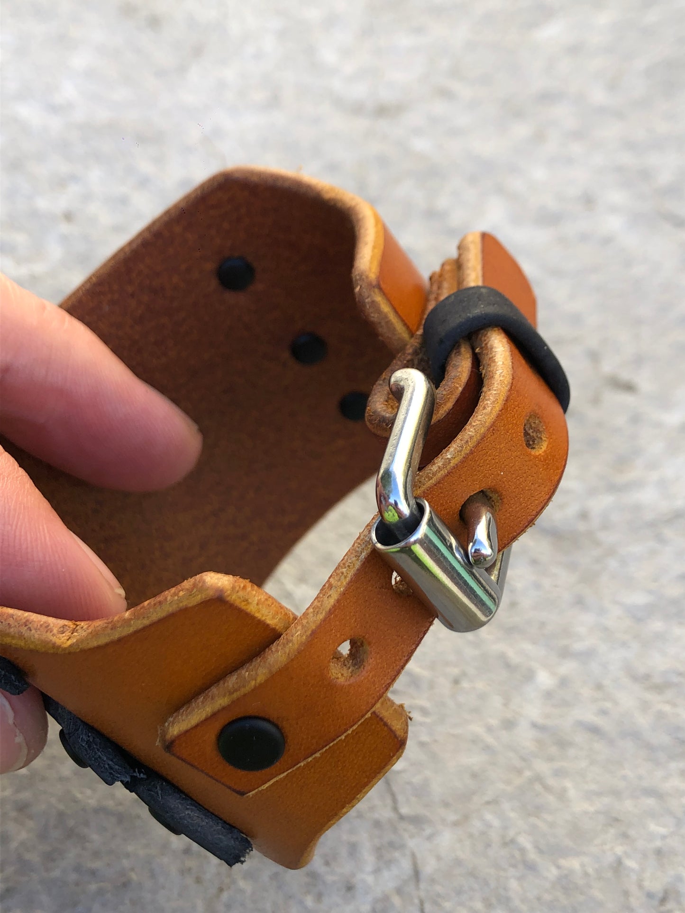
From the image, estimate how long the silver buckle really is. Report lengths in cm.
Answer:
~3.2 cm
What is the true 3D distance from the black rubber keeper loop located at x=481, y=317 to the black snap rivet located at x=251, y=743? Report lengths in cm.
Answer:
~6.4 cm
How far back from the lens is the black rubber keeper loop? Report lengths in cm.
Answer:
~16.7 cm
